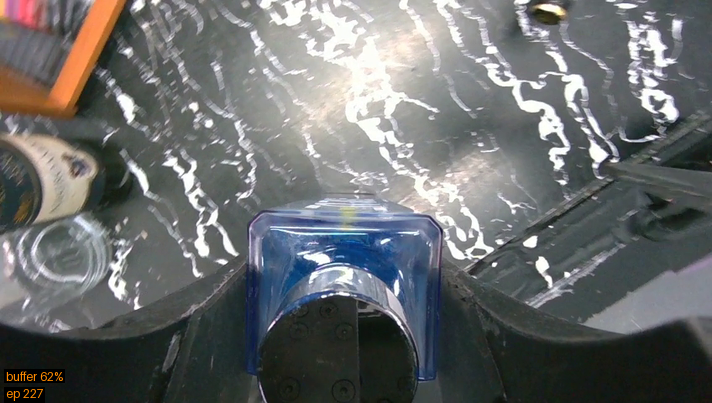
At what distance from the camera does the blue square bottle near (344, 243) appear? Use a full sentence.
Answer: Seen from the camera, the blue square bottle near (344, 243) lies at a depth of 0.107 metres.
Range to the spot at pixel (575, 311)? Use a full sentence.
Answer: By my estimate, the spot at pixel (575, 311) is 0.402 metres from the camera.
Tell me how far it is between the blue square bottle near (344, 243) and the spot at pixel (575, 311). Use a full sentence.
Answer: The straight-line distance between the blue square bottle near (344, 243) and the spot at pixel (575, 311) is 0.404 metres.
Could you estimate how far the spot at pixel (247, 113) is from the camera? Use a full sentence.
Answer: Relative to the camera, the spot at pixel (247, 113) sits at a depth of 0.367 metres.
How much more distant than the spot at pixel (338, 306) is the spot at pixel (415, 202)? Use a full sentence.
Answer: Depth-wise, the spot at pixel (415, 202) exceeds the spot at pixel (338, 306) by 0.301 metres.
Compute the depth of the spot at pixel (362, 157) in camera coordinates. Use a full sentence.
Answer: The spot at pixel (362, 157) lies at roughly 0.374 metres from the camera.
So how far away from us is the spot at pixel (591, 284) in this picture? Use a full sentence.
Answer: From the lens, the spot at pixel (591, 284) is about 0.397 metres away.
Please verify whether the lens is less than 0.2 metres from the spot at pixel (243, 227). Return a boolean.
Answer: False
